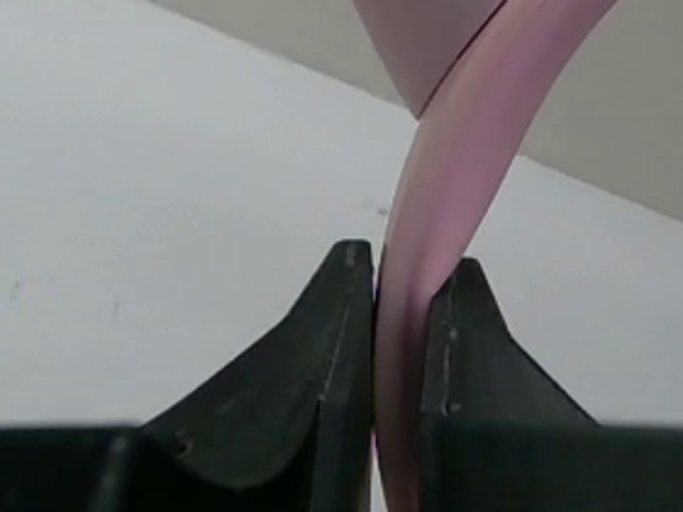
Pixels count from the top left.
- between the headband located at (474, 96) and point (572, 449) which is further from camera
- The headband located at (474, 96).
- Is point (220, 259) more than 10 inches from where the picture was taken? Return a boolean.
- True
- Distance to point (237, 213) exceeds distance to point (489, 313) by how much, in inches?
- Roughly 25.8 inches.
- distance from camera to point (154, 349), in inches?
- Roughly 26.3 inches.
- Estimate the real-world distance between the headband located at (474, 96) and point (210, 247). I need it in inches.
- Roughly 24.8 inches.
- Judging from the image, how far is point (220, 259) from point (489, 313), in inches?
- Roughly 24.9 inches.
- Does point (210, 247) lie beyond 41 inches of the camera? Return a boolean.
- False
